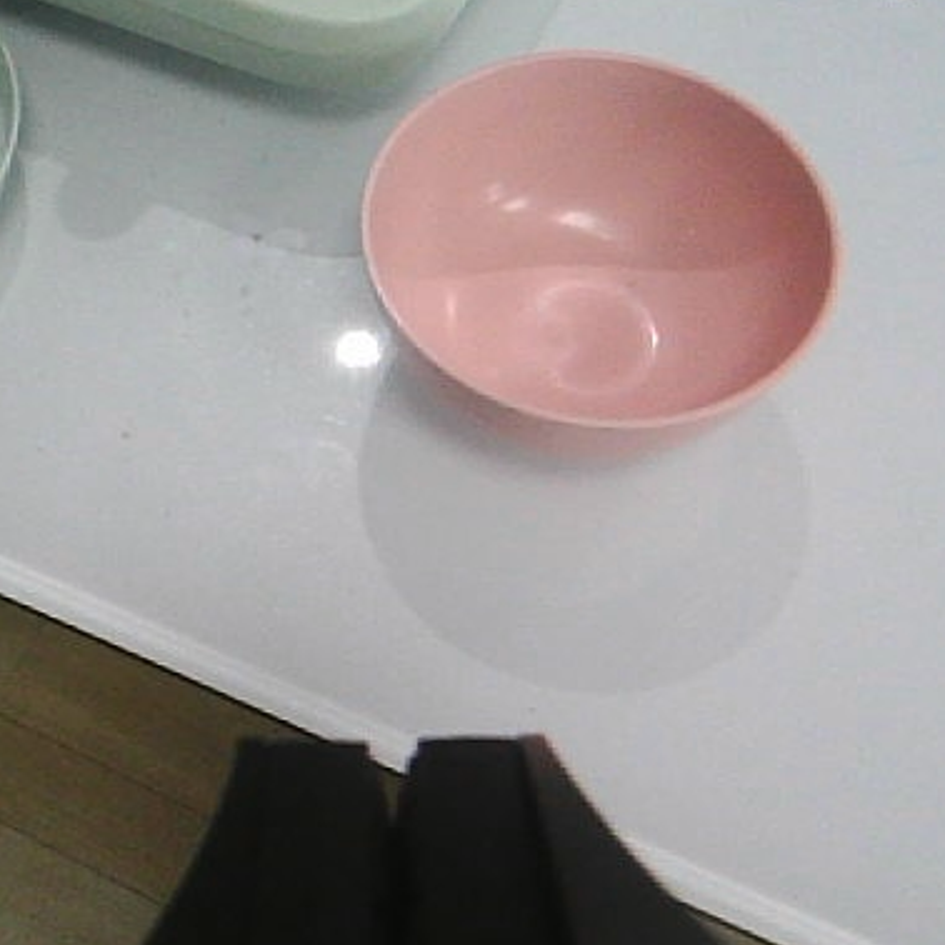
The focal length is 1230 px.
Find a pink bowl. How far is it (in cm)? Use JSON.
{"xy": [603, 241], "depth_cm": 40.5}
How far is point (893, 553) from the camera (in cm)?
36.8
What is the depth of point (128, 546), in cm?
36.6
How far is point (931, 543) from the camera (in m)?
0.370
